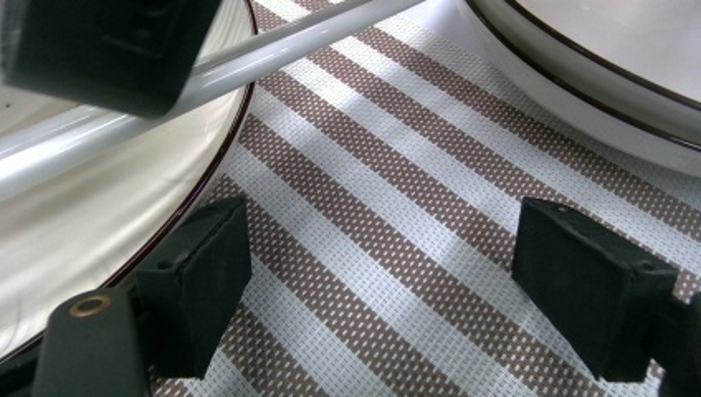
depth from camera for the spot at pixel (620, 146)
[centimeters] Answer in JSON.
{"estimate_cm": 9.9}
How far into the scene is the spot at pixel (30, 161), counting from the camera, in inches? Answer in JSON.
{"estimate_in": 2.5}
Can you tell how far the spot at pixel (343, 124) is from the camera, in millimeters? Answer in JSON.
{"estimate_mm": 128}
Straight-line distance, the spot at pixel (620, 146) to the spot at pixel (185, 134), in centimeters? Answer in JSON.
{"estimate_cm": 12.9}
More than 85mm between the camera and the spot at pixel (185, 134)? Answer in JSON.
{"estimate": true}
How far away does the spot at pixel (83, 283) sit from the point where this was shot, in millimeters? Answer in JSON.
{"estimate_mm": 90}
